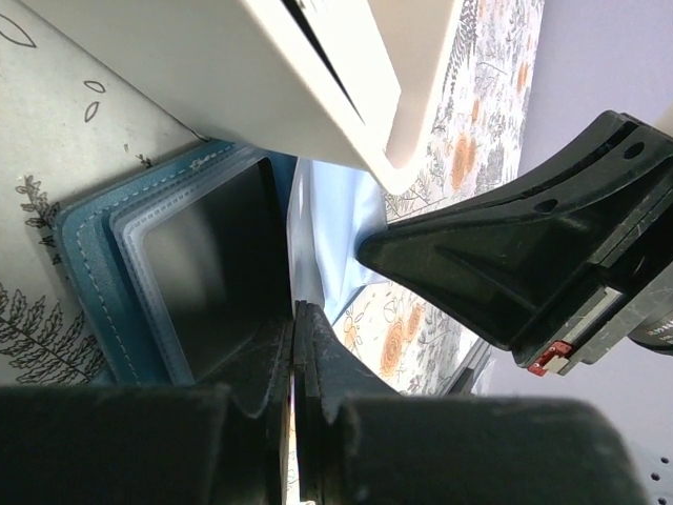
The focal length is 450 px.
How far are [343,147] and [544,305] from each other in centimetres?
14.5

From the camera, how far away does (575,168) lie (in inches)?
7.52

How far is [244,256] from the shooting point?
13.5cm

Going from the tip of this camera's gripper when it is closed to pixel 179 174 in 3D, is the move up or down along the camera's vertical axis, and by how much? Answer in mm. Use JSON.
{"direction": "up", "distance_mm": 40}

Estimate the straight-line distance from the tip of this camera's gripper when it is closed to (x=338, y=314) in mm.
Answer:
65

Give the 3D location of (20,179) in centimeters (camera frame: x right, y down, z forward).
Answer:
(-6.2, -1.4, 8.4)

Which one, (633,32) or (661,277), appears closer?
(661,277)

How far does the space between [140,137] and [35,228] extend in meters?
0.033

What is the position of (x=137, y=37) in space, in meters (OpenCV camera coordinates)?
(-0.033, -0.036, 0.072)

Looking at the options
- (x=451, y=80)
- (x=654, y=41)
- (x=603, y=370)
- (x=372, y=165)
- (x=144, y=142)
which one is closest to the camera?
(x=372, y=165)

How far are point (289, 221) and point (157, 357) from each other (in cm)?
6.2

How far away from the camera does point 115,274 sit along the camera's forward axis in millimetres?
95

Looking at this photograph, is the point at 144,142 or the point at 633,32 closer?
the point at 144,142

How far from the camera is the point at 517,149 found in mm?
668

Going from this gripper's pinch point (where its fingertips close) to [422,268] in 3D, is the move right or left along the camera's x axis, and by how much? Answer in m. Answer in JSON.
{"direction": "right", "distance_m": 0.051}

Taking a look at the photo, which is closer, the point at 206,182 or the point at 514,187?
the point at 206,182

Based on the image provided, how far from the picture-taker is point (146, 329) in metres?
0.104

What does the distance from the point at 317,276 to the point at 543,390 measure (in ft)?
2.345

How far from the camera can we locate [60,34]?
87 mm

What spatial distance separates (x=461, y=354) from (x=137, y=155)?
49.7 centimetres

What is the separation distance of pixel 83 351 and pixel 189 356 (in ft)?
0.083

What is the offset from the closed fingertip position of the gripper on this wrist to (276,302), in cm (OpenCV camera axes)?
(-0.7, -0.3, 0.4)

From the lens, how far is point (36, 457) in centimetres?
2.8

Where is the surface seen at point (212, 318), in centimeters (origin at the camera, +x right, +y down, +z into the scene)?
(-3.5, 1.8, 12.3)

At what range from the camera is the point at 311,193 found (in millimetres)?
165

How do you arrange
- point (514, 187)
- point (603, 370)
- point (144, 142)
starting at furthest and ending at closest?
1. point (603, 370)
2. point (514, 187)
3. point (144, 142)

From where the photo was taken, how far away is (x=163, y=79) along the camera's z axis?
87mm
